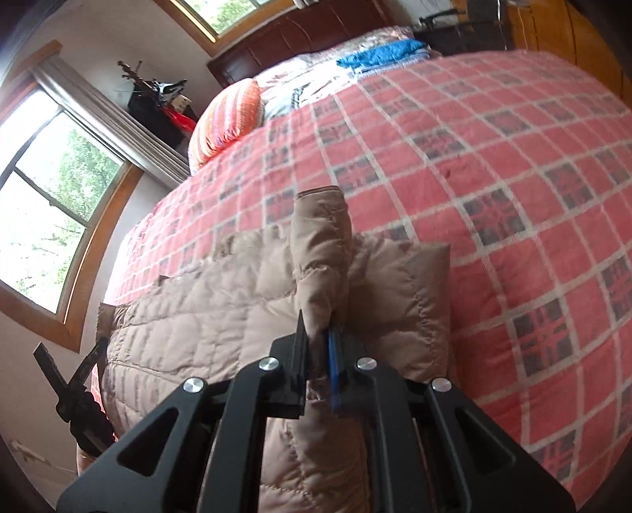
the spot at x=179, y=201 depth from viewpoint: 50.2 centimeters
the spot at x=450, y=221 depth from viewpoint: 16.7 centimeters
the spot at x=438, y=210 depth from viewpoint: 17.7 centimeters
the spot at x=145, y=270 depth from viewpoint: 44.2 centimeters
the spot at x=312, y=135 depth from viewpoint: 31.9 centimeters
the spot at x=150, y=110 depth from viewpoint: 145.4 centimeters
